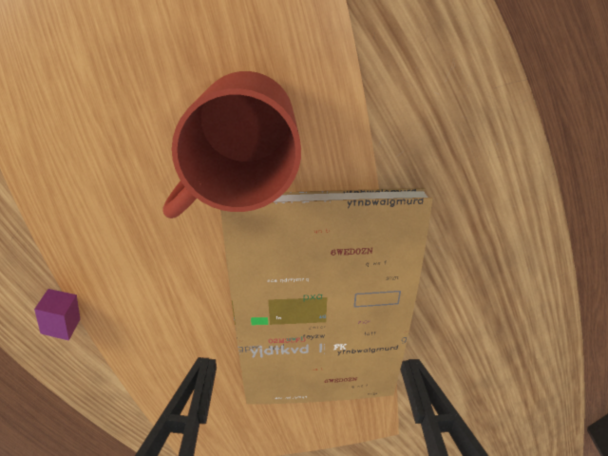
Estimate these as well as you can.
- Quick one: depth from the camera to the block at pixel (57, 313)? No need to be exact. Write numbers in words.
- Thirty-one centimetres.
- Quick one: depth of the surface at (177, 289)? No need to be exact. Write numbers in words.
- Thirty-four centimetres.
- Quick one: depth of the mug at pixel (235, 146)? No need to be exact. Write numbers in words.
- Twenty-eight centimetres.
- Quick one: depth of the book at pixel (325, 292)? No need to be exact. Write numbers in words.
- Thirty-three centimetres.
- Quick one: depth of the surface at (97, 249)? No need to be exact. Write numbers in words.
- Thirty-one centimetres.
